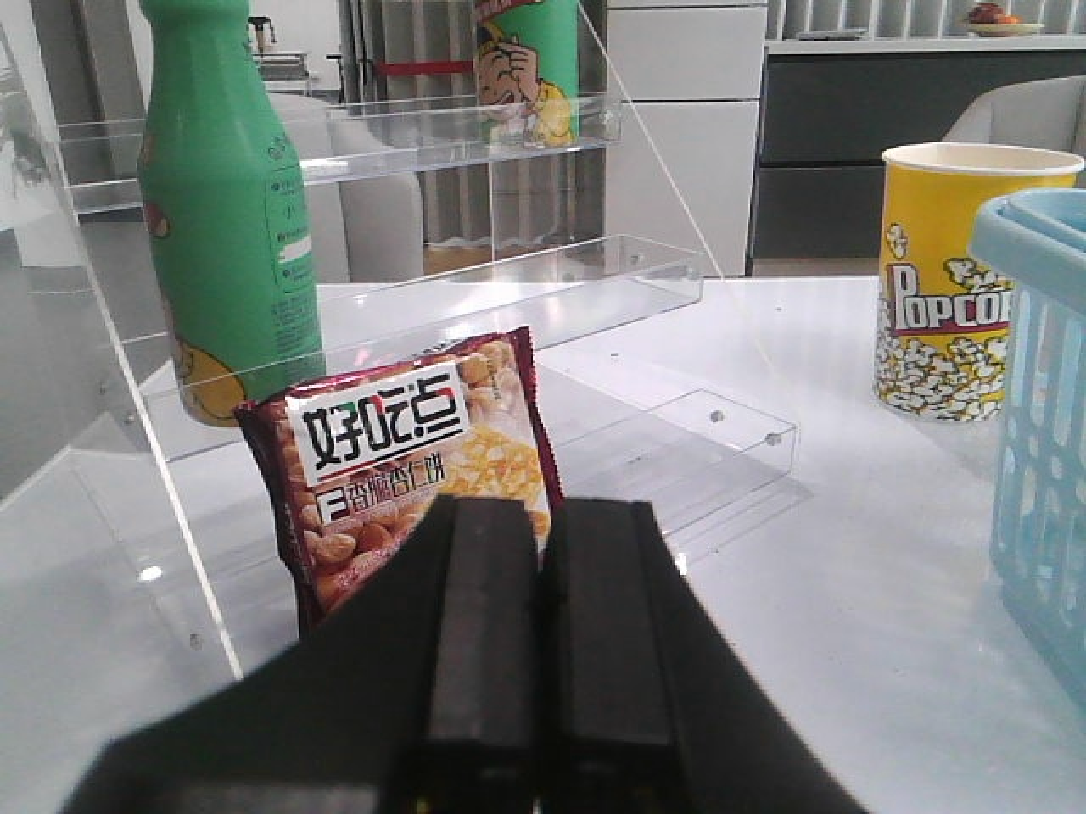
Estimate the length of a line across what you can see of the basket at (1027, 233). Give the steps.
Actual size ≈ 20.1 cm
Edge pixels: (1028, 190), (1028, 636)
Size in pixels = 636 - 190 = 446 px
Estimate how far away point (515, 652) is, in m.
0.08
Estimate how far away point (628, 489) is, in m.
0.51
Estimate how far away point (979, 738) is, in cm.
33.0
